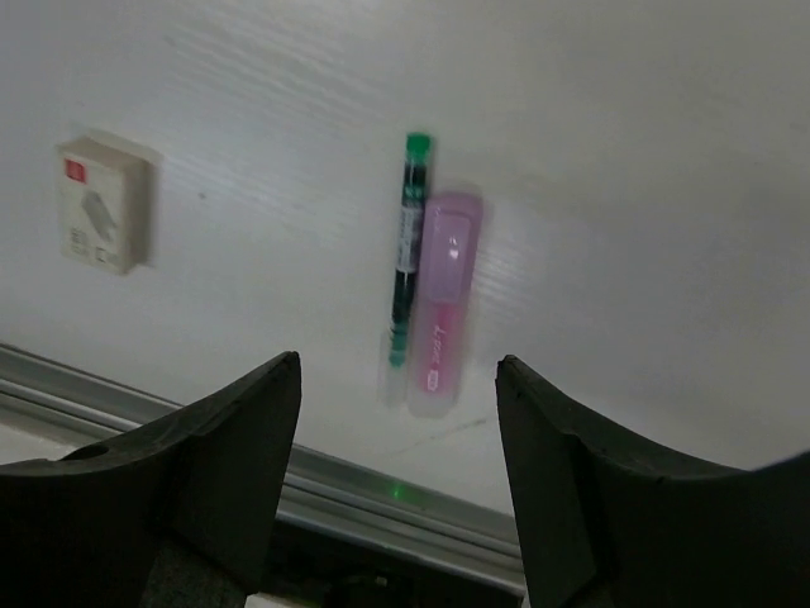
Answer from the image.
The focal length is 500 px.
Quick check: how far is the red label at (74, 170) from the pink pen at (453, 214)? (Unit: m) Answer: around 0.162 m
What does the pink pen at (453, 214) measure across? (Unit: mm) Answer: around 23 mm
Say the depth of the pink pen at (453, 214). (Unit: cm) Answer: around 20.3 cm
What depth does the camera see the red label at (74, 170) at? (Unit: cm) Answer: around 20.8 cm
